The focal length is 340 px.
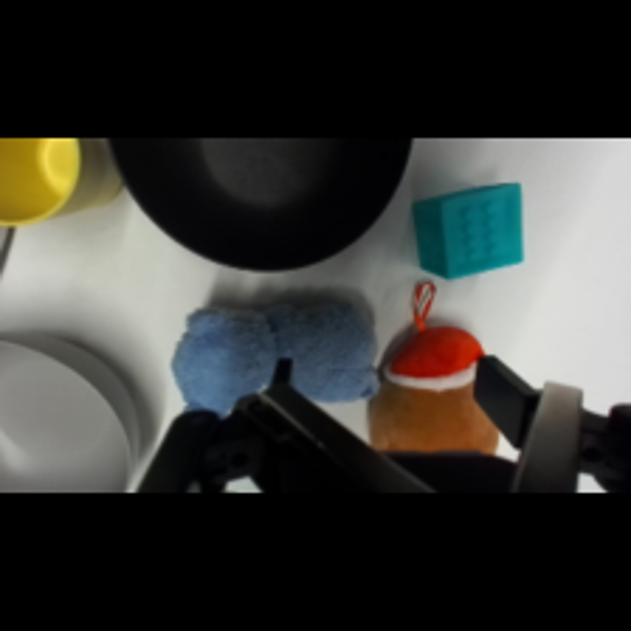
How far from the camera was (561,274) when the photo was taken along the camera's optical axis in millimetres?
296

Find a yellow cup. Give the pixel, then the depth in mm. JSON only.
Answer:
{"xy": [35, 176], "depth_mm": 233}

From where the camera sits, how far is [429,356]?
0.258 meters

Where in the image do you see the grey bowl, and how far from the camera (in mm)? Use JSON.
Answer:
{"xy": [63, 409], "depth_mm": 282}

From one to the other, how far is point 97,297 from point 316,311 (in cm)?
17.2

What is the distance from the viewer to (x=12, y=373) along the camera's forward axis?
27.0 centimetres

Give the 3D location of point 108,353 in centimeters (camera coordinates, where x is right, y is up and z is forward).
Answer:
(-16.9, -2.8, 27.7)

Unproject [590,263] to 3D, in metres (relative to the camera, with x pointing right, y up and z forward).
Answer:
(0.237, 0.049, 0.295)

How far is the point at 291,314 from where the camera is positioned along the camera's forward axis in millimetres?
253

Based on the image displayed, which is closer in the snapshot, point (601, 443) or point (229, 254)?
point (601, 443)

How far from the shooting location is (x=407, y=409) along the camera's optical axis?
0.831 ft

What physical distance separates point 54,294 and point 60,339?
0.036m

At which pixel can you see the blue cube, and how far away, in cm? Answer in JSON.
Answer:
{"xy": [469, 229], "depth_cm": 22.7}

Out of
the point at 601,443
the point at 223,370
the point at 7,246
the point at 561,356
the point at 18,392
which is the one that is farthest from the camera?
the point at 561,356

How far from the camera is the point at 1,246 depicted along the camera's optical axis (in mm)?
250

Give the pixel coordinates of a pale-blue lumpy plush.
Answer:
(274, 353)

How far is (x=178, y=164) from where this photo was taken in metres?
0.230

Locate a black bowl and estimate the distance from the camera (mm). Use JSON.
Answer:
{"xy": [260, 198], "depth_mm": 256}

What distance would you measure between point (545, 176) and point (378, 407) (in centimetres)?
22.9

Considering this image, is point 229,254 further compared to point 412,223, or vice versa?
point 412,223

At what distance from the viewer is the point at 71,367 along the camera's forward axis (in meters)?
0.220

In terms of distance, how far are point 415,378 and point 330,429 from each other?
7.23 inches
